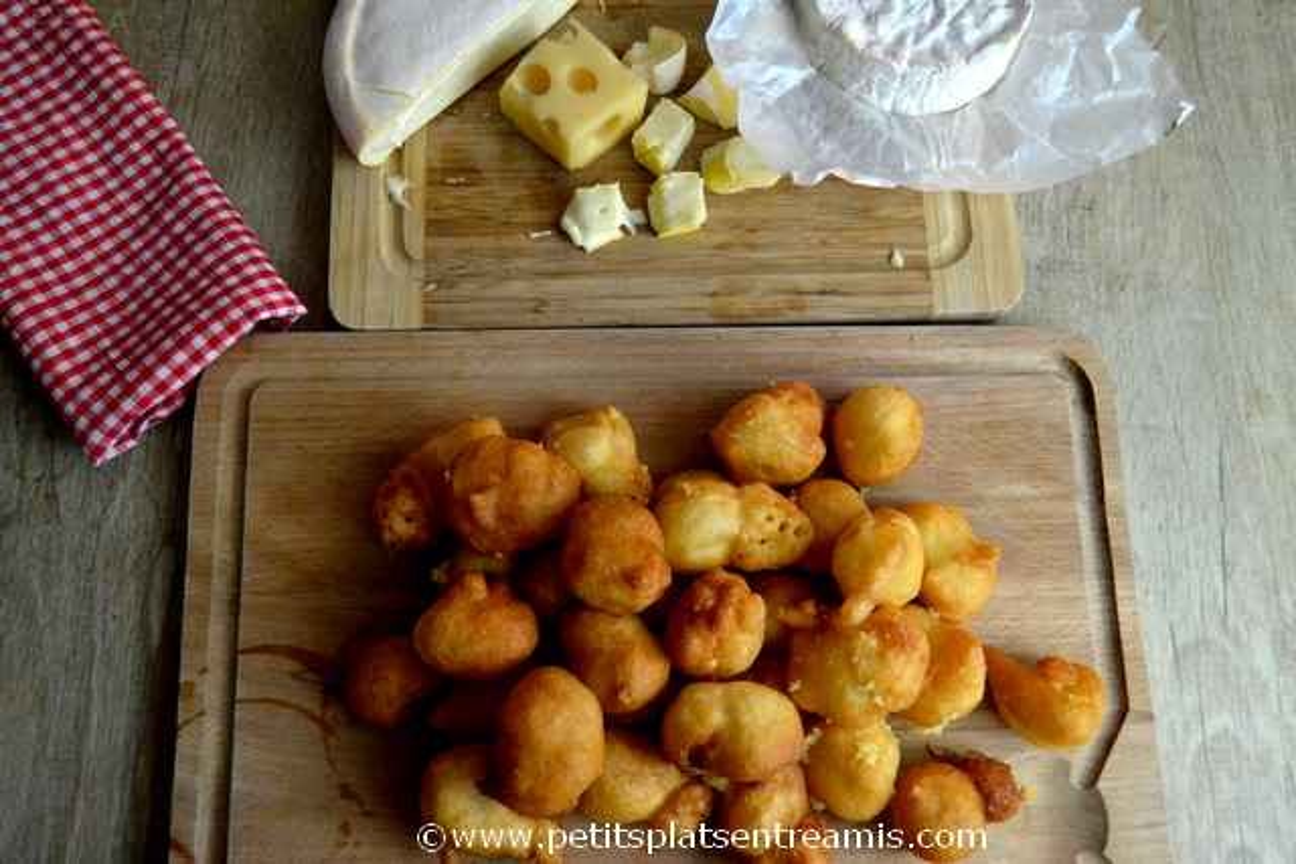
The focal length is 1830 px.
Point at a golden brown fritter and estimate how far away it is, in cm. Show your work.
Pixel: (547, 743)
Opposite edges: (537, 814), (559, 668)
Size in pixels = √((559 - 537)² + (814 - 668)²) = 148 px
True size ≈ 5.3 cm
Depth = focal length × true size / size in pixels = 1830 × 5.3 / 148 = 65.5 cm
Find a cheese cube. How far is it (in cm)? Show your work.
Pixel: (574, 98)
Opposite edges: (515, 71), (636, 124)
Size in pixels = √((636 - 515)² + (124 - 71)²) = 132 px
True size ≈ 5.8 cm
Depth = focal length × true size / size in pixels = 1830 × 5.8 / 132 = 80.4 cm
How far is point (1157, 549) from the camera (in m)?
0.78
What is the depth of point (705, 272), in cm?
79.8
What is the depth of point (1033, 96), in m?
0.82
